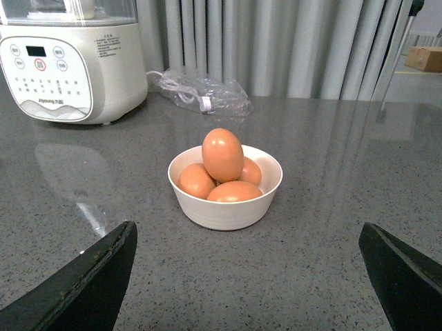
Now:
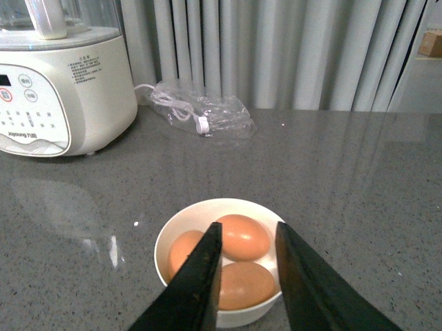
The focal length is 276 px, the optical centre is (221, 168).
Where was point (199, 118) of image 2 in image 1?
[203, 98]
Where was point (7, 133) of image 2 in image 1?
[38, 100]
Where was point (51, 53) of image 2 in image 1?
[81, 29]
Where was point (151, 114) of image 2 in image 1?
[159, 98]
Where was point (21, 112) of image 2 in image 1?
[51, 80]
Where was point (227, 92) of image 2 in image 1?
[228, 79]
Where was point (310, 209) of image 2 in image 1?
[296, 163]
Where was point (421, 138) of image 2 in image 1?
[398, 120]
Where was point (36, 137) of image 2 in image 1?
[62, 103]
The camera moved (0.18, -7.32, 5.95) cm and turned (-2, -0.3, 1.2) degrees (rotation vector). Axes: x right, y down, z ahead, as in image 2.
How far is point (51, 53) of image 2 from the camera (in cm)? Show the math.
Same point in image 1: (81, 29)
Lens distortion: small
Without the rotation = (81, 29) rotated by (2, 0.3, -1.2) degrees = (77, 20)
Disparity in y = 20 - 53 = -33 px
Pixels from centre = 20 - 168 = -148 px
Depth = (focal length · move down - pixels from centre · move ahead) / disparity = (276 · (-7.32) - (-148) · 5.95) / (-33) = (-2020.32 - (-880.6)) / (-33) = -1139.72 / (-33) = 34.5 cm
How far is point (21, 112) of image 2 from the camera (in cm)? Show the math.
Same point in image 1: (51, 80)
Lens distortion: small
Without the rotation = (51, 80) rotated by (2, 0.3, -1.2) degrees = (49, 73)
Disparity in y = 73 - 112 = -39 px
Pixels from centre = 73 - 168 = -95 px
Depth = (focal length · move down - pixels from centre · move ahead) / disparity = (276 · (-7.32) - (-95) · 5.95) / (-39) = (-2020.32 - (-565.25)) / (-39) = -1455.07 / (-39) = 37.3 cm
